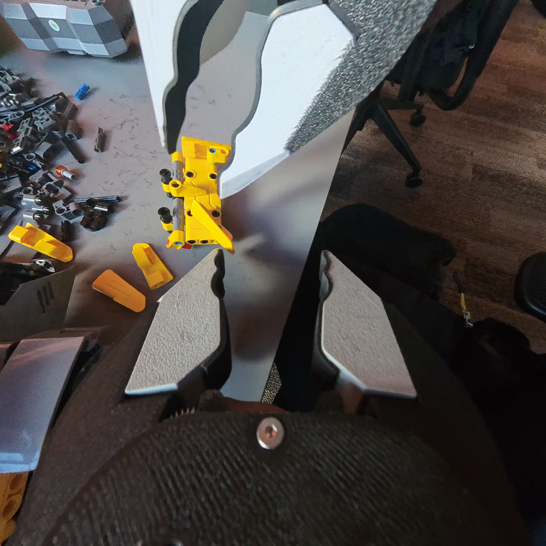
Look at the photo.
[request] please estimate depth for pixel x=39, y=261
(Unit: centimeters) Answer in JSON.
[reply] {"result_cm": 15.2}
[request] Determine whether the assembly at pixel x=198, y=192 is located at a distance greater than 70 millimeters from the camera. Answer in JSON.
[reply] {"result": true}
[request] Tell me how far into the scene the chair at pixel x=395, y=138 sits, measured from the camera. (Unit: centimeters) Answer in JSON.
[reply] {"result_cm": 93.1}
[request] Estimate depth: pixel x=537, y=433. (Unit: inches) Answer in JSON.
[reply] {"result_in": 6.1}
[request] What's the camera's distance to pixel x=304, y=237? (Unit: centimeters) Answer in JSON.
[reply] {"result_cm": 17.1}
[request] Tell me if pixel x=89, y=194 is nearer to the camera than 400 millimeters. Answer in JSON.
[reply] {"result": true}
